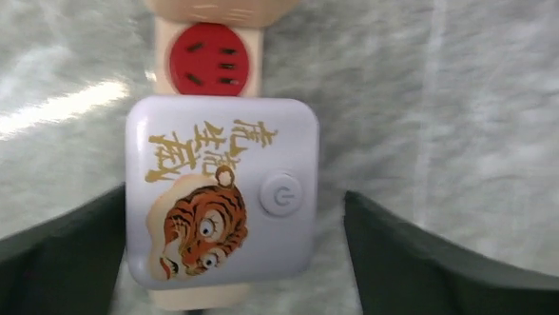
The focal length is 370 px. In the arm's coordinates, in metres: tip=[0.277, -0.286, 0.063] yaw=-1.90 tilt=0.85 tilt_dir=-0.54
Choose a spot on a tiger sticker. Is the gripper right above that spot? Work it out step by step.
Tiger sticker: pixel (196, 222)
Where the gripper would land: (238, 197)
Offset right in the picture ≈ -0.019 m
Offset up in the picture ≈ 0.000 m
Picture right, in the arm's axes = (cos(yaw), sin(yaw)) = (cos(-1.90), sin(-1.90)) = (-0.323, -0.946)
Picture up, in the arm's axes = (-sin(yaw), cos(yaw)) = (0.946, -0.323)
Move = offset right × picture right + offset up × picture up = -0.019 × (-0.323, -0.946) + 0.000 × (0.946, -0.323) = (0.006, 0.018) m
New position = tip + move = (0.277, -0.286) + (0.006, 0.018) = (0.283, -0.268) m
Distance to move = √(0.006² + 0.018²) = 0.019 m
Lined up (within 0.02 m)? 0.019 < 0.02, so yes
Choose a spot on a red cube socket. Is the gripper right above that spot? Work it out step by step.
Red cube socket: pixel (209, 64)
Where the gripper would land: (238, 197)
Offset right in the picture ≈ -0.009 m
Offset up in the picture ≈ 0.055 m
Picture right, in the arm's axes = (cos(yaw), sin(yaw)) = (cos(-1.90), sin(-1.90)) = (-0.323, -0.946)
Picture up, in the arm's axes = (-sin(yaw), cos(yaw)) = (0.946, -0.323)
Move = offset right × picture right + offset up × picture up = -0.009 × (-0.323, -0.946) + 0.055 × (0.946, -0.323) = (0.055, -0.009) m
New position = tip + move = (0.277, -0.286) + (0.055, -0.009) = (0.332, -0.295) m
Distance to move = √(0.055² + (-0.009)²) = 0.056 m
Lined up (within 0.02 m)? 0.056 ≥ 0.02, so no
